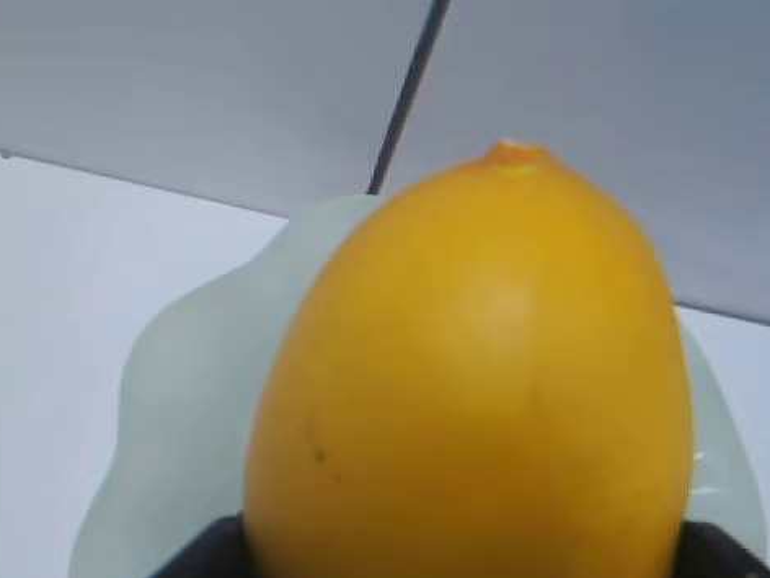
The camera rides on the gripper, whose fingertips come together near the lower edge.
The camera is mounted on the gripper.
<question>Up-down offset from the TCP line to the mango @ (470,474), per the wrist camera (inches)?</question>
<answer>1.2 inches up.</answer>
